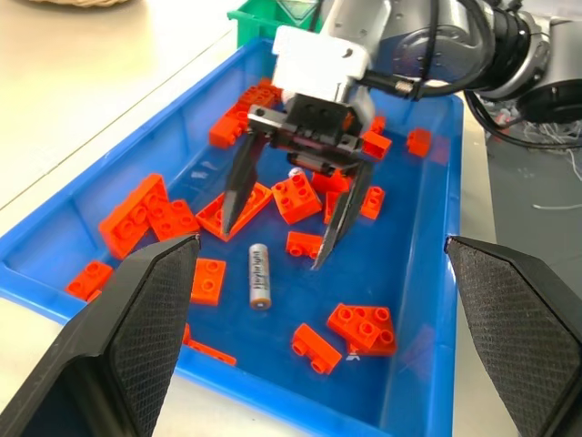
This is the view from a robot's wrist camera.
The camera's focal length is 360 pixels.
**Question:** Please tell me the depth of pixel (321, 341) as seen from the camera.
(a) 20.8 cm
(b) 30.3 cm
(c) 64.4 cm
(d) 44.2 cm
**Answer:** (a) 20.8 cm

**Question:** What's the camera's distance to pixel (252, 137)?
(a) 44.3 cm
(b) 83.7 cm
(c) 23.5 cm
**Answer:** (c) 23.5 cm

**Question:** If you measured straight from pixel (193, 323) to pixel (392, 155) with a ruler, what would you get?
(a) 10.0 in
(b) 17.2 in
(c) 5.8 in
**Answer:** (a) 10.0 in

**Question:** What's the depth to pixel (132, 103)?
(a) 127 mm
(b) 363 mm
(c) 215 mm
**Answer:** (b) 363 mm

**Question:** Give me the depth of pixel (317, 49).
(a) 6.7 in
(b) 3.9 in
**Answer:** (a) 6.7 in

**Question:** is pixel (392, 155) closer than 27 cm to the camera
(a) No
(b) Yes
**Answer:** (a) No

